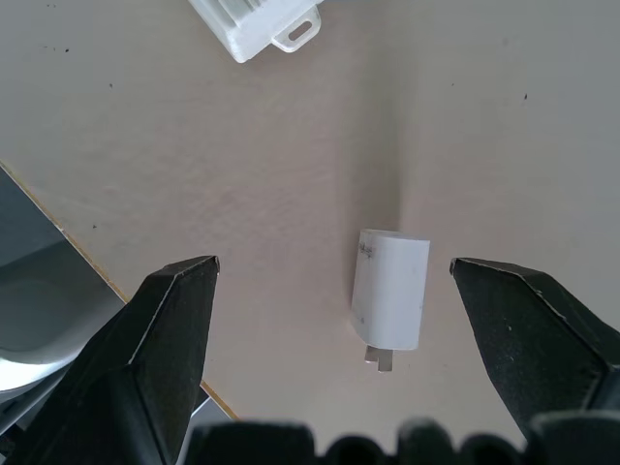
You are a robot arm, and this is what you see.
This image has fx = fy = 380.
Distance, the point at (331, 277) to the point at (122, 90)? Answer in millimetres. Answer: Around 118 mm.
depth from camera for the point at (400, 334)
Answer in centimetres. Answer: The camera is 14.3 cm from the point at (400, 334).
